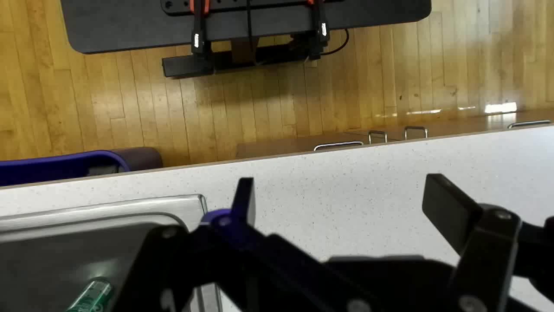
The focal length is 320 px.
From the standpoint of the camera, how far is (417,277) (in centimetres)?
8.7

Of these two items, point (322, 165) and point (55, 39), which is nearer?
point (322, 165)

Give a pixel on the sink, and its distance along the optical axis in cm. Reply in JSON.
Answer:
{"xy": [172, 203], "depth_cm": 49.2}

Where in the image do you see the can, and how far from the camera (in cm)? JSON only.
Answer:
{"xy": [91, 297], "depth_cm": 57.6}

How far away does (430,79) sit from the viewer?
141.9 cm

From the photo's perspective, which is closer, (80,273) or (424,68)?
(80,273)

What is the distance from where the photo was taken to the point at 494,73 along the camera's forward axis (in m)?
1.45

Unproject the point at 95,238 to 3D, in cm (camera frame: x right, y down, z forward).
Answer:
(-35.5, 16.6, 60.9)

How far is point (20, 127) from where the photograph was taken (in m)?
1.25

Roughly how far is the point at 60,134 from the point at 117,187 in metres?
1.02

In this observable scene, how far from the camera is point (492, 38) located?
4.691 ft

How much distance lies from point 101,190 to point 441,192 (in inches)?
19.05

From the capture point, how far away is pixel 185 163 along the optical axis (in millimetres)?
1337

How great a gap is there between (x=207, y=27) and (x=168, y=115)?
34.67 inches

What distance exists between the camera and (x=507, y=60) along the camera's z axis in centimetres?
145.2

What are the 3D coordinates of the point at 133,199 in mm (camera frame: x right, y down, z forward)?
(-225, 73, 487)

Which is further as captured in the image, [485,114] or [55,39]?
[485,114]

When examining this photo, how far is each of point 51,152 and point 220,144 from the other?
67.0cm

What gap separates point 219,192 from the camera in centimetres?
50.2
